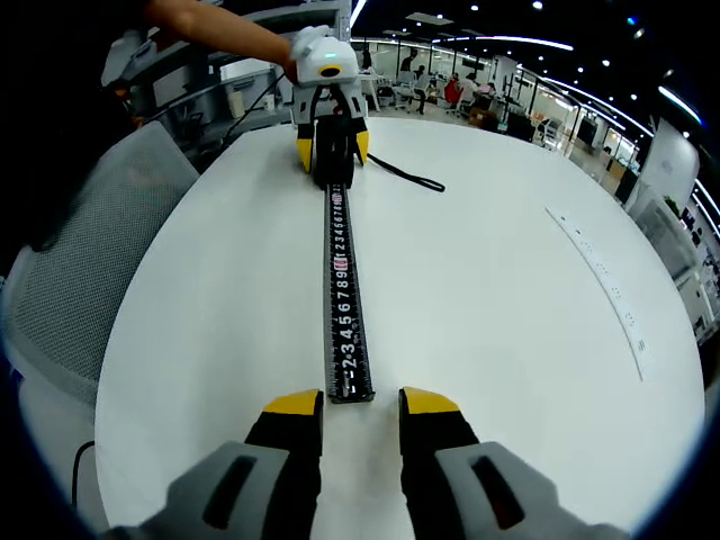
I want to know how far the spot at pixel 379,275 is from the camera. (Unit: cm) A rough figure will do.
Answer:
19 cm
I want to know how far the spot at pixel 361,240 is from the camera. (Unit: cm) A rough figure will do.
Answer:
22 cm
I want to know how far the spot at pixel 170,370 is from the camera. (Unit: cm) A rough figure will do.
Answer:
13 cm
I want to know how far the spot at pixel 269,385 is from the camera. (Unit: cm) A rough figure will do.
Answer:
13 cm
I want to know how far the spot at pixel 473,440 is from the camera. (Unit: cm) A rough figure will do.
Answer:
6 cm
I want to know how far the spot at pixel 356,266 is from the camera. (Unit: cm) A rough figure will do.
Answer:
18 cm
